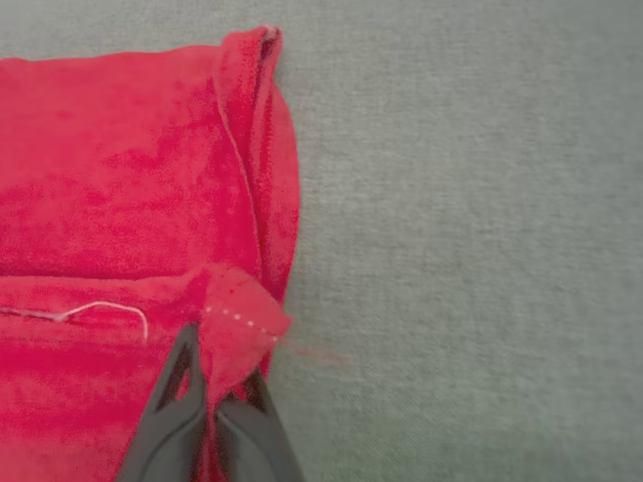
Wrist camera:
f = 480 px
From pixel (159, 3) to the table at (557, 197) it is 0.233 m.
The estimated distance from pixel (149, 234) to pixel (104, 330) is 0.048 m.
Measured point to point, pixel (112, 354) and pixel (346, 96) are 0.155 m apart.
From where the picture was taken, pixel (269, 225) is about 0.190 m away.
